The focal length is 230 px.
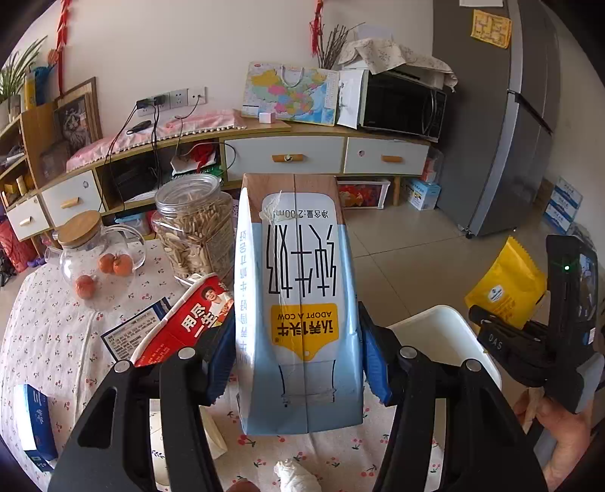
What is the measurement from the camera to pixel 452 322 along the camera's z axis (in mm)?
359

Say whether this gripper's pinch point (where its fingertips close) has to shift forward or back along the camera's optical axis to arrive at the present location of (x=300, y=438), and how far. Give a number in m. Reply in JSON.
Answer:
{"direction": "forward", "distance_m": 0.046}

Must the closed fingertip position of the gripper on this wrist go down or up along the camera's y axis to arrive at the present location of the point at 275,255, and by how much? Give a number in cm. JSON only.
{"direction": "up", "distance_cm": 3.3}

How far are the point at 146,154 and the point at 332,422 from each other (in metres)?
1.05

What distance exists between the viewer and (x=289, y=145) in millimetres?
821

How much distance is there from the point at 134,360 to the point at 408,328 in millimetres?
398

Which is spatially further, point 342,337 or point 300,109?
point 300,109

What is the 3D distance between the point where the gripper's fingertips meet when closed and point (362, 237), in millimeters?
883

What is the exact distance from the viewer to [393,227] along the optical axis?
40.83 inches

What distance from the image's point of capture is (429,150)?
3.446ft

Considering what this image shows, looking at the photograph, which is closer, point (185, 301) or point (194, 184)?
point (185, 301)

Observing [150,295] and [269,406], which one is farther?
[150,295]

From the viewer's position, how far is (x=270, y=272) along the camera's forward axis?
0.09 meters

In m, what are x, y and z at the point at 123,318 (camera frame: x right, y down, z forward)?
(-0.256, 0.100, 0.262)

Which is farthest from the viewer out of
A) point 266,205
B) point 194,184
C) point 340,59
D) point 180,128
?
point 340,59

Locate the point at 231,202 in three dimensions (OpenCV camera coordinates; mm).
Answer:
(-87, -62, 291)

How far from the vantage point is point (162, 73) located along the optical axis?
675 mm

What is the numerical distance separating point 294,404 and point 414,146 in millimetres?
1162

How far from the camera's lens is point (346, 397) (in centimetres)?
8.0

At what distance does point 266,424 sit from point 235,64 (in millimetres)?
1157

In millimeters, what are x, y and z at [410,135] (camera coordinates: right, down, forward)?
(540, -551, 930)

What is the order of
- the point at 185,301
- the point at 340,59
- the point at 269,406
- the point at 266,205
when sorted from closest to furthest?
the point at 269,406, the point at 266,205, the point at 185,301, the point at 340,59

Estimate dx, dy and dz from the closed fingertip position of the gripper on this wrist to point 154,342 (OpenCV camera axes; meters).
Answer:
(-0.144, 0.058, 0.058)

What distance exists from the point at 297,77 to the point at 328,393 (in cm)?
111.3

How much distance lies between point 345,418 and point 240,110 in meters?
1.09

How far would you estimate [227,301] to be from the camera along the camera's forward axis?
9.59 inches

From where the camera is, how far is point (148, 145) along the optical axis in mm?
660
